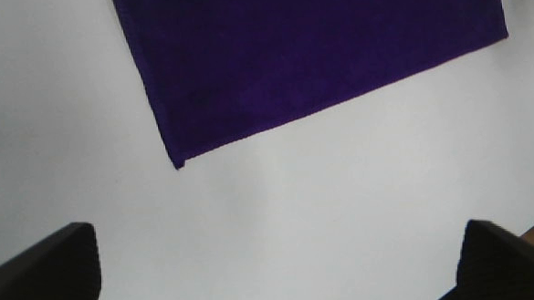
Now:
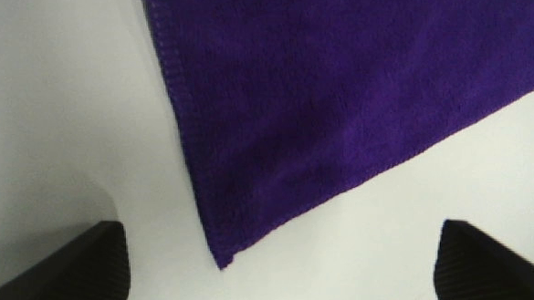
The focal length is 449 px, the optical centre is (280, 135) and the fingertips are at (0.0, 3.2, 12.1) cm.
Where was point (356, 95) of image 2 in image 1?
[261, 70]
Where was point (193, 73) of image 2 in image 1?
[149, 52]
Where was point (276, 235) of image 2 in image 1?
[214, 154]
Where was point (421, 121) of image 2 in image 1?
[316, 88]
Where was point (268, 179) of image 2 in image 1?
[204, 116]
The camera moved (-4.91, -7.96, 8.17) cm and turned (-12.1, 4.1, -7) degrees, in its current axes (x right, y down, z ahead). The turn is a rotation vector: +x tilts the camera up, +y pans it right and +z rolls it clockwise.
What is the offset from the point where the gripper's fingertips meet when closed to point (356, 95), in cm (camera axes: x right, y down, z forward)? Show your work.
Same point in image 1: (261, 70)
Lens distortion: small
Without the rotation = (261, 70) rotated by (12.1, -4.1, 7) degrees = (241, -36)
Parallax in y = -36 - 95 = -131 px
Pixels from centre = -36 - 135 = -171 px
Depth = (focal length · move down - pixels from centre · move ahead) / parallax = (449 · (-7.96) - (-171) · 8.17) / (-131) = (-3574.04 - (-1397.07)) / (-131) = -2176.97 / (-131) = 16.6 cm
Right of the camera = (x - centre x) · depth / focal length = (356 - 280) · 16.6 / 449 = 2.8 cm
Down from the camera = (y - centre y) · depth / focal length = (95 - 135) · 16.6 / 449 = -1.5 cm
Offset = (right, down, depth) - fingertips = (2.8, -1.5, 16.6) - (0.0, 3.2, 12.1) = (2.8, -4.7, 4.5) cm
Would the fingertips close on that exact spot? no
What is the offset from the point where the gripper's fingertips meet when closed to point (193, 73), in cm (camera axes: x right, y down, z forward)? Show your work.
Same point in image 1: (149, 52)
Lens distortion: small
Without the rotation = (149, 52) rotated by (12.1, -4.1, 7) degrees = (121, -74)
Parallax in y = -74 - 73 = -147 px
Pixels from centre = -74 - 135 = -209 px
Depth = (focal length · move down - pixels from centre · move ahead) / parallax = (449 · (-7.96) - (-209) · 8.17) / (-147) = (-3574.04 - (-1707.53)) / (-147) = -1866.51 / (-147) = 12.7 cm
Right of the camera = (x - centre x) · depth / focal length = (193 - 280) · 12.7 / 449 = -2.5 cm
Down from the camera = (y - centre y) · depth / focal length = (73 - 135) · 12.7 / 449 = -1.8 cm
Offset = (right, down, depth) - fingertips = (-2.5, -1.8, 12.7) - (0.0, 3.2, 12.1) = (-2.5, -5.0, 0.6) cm
Would the fingertips close on that exact spot? no
